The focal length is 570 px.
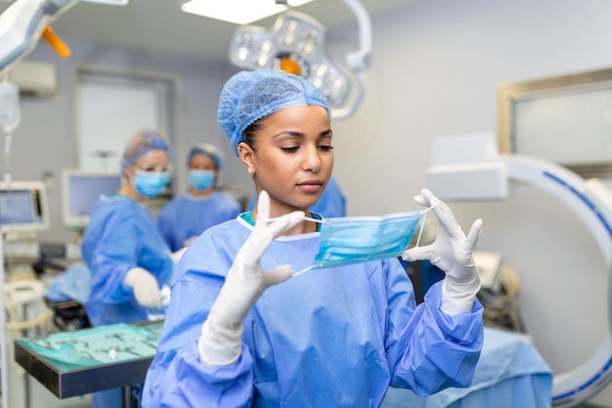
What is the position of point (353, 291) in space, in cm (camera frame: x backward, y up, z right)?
(-104, -16, 9)

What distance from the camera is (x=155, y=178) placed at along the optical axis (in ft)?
7.77

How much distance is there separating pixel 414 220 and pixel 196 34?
4.32ft

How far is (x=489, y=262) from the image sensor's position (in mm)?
2732

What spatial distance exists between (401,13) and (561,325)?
2140mm

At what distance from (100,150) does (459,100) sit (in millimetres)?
2840

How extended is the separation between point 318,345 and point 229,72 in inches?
67.8

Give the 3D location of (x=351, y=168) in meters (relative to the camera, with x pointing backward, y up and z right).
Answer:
(-3.44, 0.21, 0.27)

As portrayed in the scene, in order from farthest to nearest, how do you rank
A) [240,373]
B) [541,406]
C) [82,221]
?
[82,221] → [541,406] → [240,373]

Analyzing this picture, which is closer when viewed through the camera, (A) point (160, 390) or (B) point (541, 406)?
(A) point (160, 390)

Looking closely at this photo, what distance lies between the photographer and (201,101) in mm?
4734

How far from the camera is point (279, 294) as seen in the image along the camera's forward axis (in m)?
0.98

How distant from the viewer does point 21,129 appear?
414 cm

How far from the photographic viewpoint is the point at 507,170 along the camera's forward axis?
8.48ft

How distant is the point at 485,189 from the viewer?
8.50 feet

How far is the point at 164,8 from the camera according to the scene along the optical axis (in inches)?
63.5

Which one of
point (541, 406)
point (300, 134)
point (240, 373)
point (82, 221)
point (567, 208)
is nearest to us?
point (240, 373)

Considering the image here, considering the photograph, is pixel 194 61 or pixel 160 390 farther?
pixel 194 61

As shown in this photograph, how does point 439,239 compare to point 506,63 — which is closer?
point 439,239

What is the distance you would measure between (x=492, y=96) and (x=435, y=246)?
8.17 feet

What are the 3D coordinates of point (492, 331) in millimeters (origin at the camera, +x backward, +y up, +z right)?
(-2021, -451, 661)

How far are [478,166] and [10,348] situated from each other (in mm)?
2177

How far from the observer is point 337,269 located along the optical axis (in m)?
1.04
